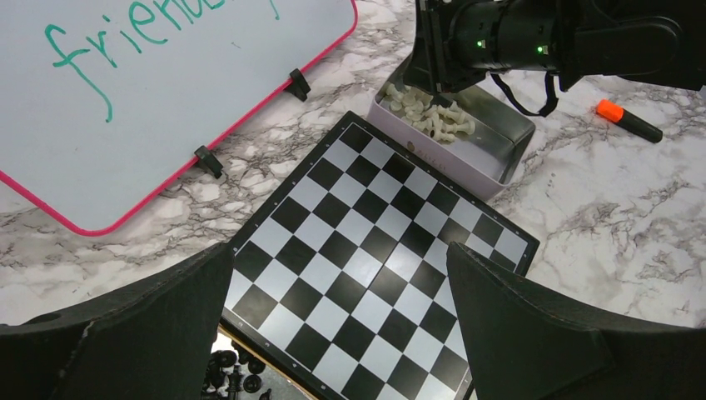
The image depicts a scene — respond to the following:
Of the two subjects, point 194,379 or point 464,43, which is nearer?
point 194,379

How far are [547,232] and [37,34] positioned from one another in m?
0.548

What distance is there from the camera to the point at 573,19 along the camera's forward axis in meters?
0.257

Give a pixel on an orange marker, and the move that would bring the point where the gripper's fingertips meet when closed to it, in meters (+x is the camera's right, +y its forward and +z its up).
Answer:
[628,121], offset (0.425, 0.397, 0.146)

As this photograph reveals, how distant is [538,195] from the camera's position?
477mm

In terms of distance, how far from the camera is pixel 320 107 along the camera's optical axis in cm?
46.7

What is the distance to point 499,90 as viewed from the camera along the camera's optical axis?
0.536 meters

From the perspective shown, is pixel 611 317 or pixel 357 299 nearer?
pixel 611 317

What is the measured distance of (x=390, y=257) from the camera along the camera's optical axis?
390mm

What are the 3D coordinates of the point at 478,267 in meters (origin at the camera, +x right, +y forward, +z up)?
(0.038, 0.113, -0.020)

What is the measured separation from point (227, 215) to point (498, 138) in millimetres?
367

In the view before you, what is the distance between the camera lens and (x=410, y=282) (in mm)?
383

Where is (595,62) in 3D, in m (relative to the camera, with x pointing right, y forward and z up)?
(0.160, 0.238, 0.094)

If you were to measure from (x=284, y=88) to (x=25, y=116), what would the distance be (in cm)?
25.8

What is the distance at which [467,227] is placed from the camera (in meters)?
0.421

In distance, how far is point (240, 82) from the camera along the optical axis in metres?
0.395

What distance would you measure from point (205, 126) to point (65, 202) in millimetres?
142

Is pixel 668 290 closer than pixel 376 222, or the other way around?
pixel 376 222
